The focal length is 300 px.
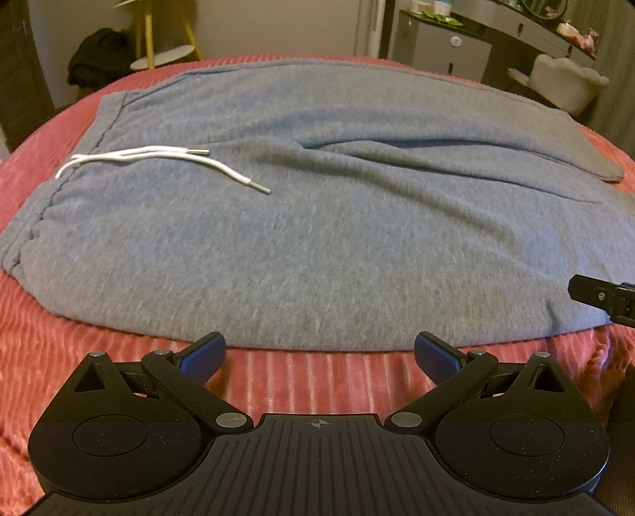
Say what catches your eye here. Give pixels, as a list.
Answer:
- red ribbed bedcover (66,351)
- white drawstring (173,155)

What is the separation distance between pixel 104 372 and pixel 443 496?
0.312 feet

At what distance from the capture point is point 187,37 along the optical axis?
4.637 ft

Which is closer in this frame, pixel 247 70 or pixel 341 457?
pixel 341 457

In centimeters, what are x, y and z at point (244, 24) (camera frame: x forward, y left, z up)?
(144.6, 50.8, 162.8)

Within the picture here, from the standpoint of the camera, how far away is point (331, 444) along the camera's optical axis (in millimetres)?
54

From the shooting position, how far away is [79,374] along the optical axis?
0.219ft

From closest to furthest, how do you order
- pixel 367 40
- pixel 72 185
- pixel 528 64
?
pixel 72 185
pixel 528 64
pixel 367 40

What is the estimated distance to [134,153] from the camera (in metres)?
0.239

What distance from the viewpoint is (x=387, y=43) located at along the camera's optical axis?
1385mm

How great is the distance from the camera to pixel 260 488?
42 millimetres

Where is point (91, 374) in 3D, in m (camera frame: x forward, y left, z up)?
(0.071, 0.075, -0.036)

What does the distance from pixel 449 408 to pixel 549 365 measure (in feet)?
0.139

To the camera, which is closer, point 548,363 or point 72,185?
point 548,363

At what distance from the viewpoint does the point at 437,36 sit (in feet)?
3.759

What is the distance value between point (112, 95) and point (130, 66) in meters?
1.610

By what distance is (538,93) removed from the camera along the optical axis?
1159mm

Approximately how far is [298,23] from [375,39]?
0.536 m
